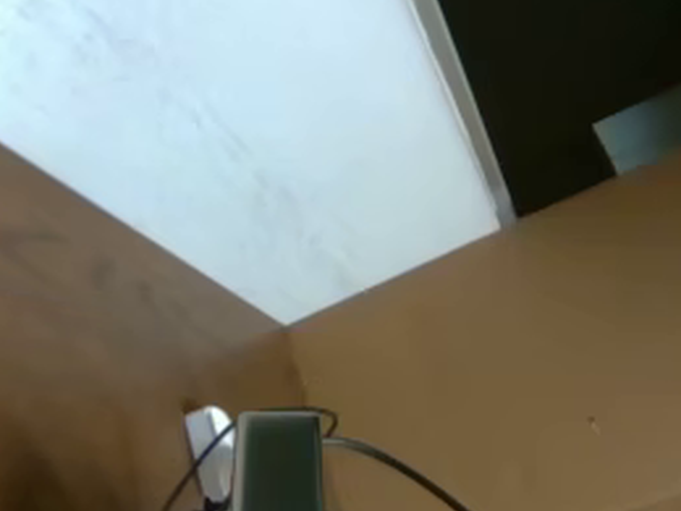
The straight-line distance between the surface at x=580, y=378 and the surface at x=289, y=307 is 0.42 meters.
From the viewpoint of this photo, the surface at x=559, y=226 is 1.23 meters away.
The surface at x=496, y=263 lies at roughly 1.24 meters from the camera.
In the real scene, the surface at x=103, y=365 and the surface at x=496, y=263 are separated by 0.68 meters, point to point.
The surface at x=671, y=218 lies at roughly 1.17 meters from the camera.
